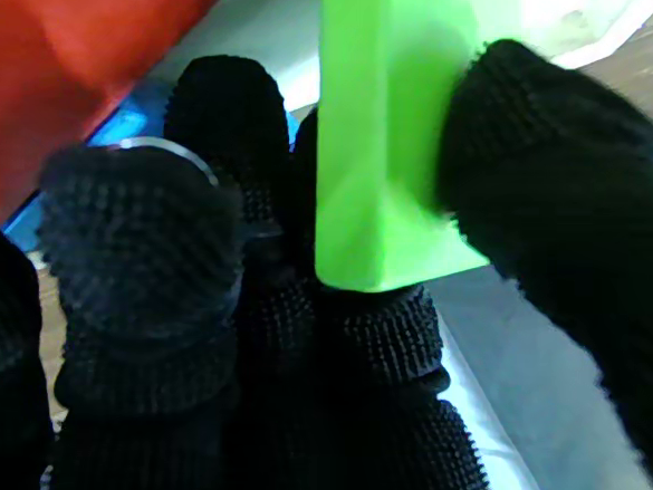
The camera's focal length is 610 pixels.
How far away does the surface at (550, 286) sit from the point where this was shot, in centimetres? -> Approximately 7.3cm.
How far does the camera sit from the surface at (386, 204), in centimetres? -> Approximately 7.9cm.
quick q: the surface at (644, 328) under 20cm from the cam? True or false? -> True.
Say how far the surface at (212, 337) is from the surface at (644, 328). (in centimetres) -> Approximately 4.7cm.
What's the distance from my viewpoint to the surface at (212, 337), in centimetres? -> Approximately 7.9cm.
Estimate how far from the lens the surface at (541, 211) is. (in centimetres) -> Approximately 7.3cm.
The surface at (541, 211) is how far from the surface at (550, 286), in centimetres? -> Approximately 0.8cm.
